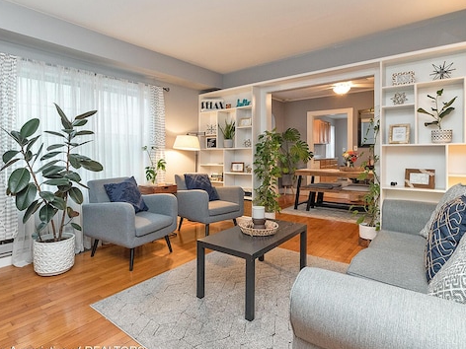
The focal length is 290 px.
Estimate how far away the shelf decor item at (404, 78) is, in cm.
330.9
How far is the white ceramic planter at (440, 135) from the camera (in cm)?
302.3
